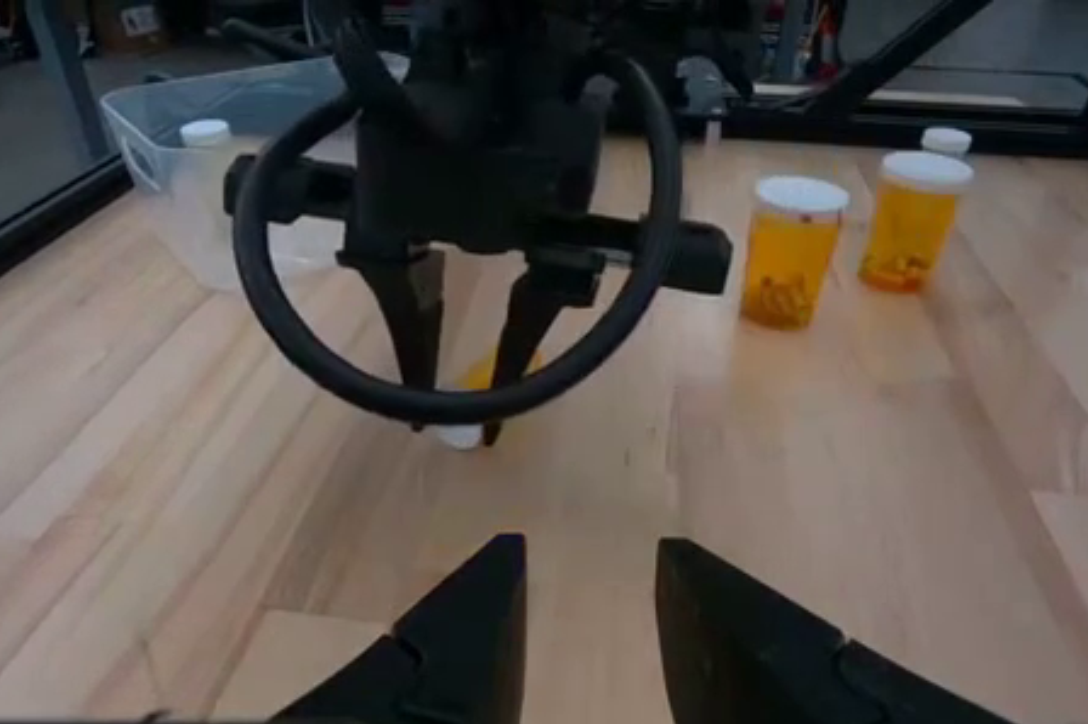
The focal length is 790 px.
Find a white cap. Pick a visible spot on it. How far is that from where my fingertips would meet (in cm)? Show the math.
Where the fingertips would meet: pixel (605, 583), depth ≈ 11.0 cm
White cap: pixel (924, 171), depth ≈ 41.6 cm
Forward = object depth - fingertip depth = 41.6 - 11.0 = 30.6 cm
Right of the fingertips ≈ 19.9 cm
Down from the fingertips ≈ -16.5 cm
Total distance = √(forward² + right² + down²) = √(30.6² + 19.9² + (-16.5)²) = 40.1 cm
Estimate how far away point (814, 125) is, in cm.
66.1
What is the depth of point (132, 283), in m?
0.449
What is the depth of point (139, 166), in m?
0.429
